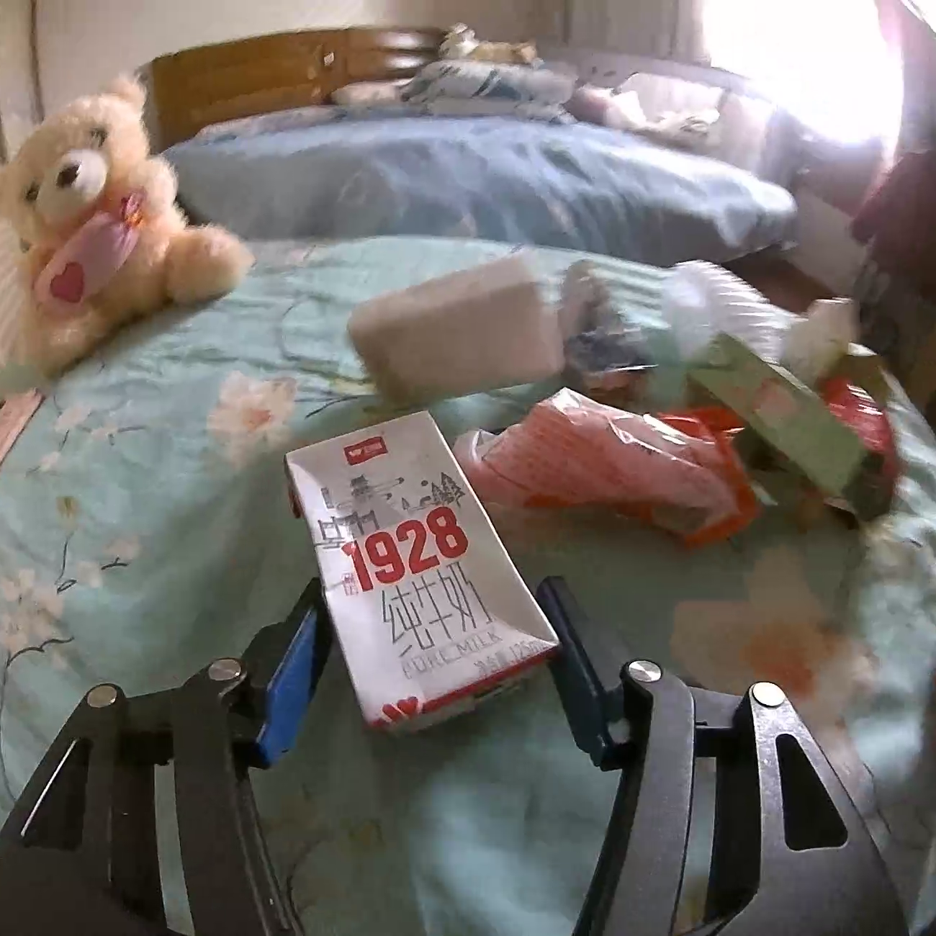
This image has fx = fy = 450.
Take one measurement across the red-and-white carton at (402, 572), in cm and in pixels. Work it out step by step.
True span ≈ 4.5 cm
Opposite edges: (326, 599), (499, 540)
Apparent span = √((499 - 326)² + (599 - 540)²) = 183 px
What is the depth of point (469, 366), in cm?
17.5
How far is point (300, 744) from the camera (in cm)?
10.7
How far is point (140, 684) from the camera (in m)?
0.114
